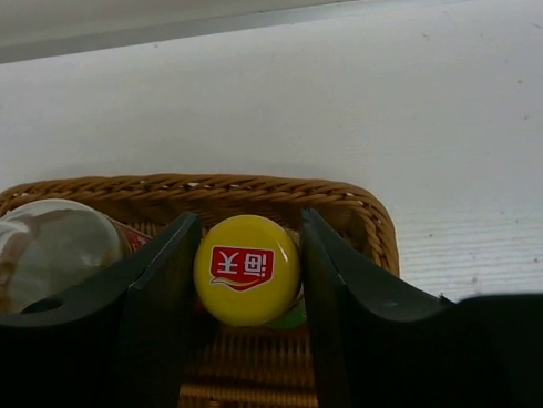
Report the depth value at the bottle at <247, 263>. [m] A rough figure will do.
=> Around 0.12 m.
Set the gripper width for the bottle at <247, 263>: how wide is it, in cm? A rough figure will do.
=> Approximately 3 cm.
